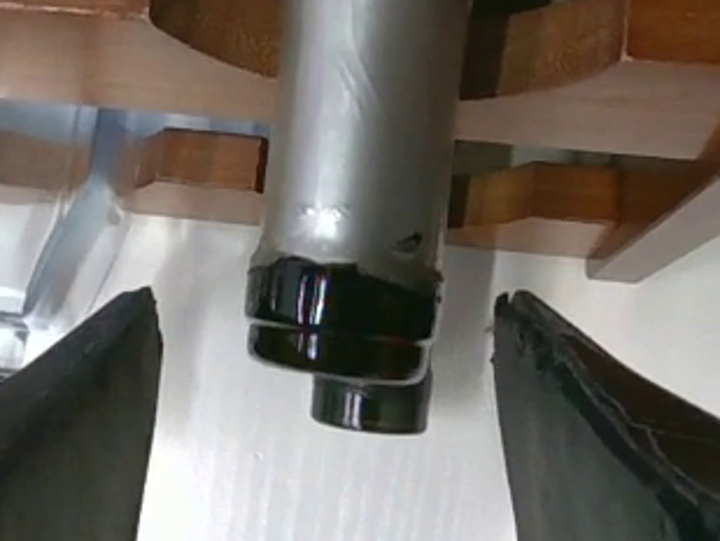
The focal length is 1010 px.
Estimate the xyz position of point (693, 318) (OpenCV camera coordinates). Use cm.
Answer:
(9.4, 1.3, 28.9)

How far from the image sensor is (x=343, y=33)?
0.470 feet

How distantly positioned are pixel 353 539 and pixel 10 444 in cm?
20.6

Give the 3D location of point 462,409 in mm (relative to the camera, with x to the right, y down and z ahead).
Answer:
(29, 38, 288)

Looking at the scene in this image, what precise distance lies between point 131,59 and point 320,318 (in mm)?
58

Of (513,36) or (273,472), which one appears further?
(273,472)

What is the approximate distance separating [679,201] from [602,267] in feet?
0.260

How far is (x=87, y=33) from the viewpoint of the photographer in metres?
0.157

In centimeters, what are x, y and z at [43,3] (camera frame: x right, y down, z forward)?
(-4.9, -4.1, 15.1)

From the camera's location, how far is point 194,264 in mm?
297

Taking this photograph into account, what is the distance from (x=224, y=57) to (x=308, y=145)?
2.8cm

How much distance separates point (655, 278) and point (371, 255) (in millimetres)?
171

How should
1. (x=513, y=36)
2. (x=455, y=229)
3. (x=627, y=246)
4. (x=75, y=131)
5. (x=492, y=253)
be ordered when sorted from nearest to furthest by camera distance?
(x=513, y=36) < (x=75, y=131) < (x=627, y=246) < (x=455, y=229) < (x=492, y=253)

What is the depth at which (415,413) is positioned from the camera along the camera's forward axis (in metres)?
0.254

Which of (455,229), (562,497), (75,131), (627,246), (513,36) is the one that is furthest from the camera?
(455,229)

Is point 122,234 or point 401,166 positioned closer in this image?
point 401,166

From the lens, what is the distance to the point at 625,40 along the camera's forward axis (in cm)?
14.5

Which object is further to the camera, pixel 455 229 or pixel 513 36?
pixel 455 229

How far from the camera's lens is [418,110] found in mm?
145

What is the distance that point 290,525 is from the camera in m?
0.285

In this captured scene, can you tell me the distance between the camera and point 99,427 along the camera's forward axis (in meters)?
0.111

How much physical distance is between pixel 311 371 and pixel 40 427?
0.180 feet

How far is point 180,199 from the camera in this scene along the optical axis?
27.5 centimetres
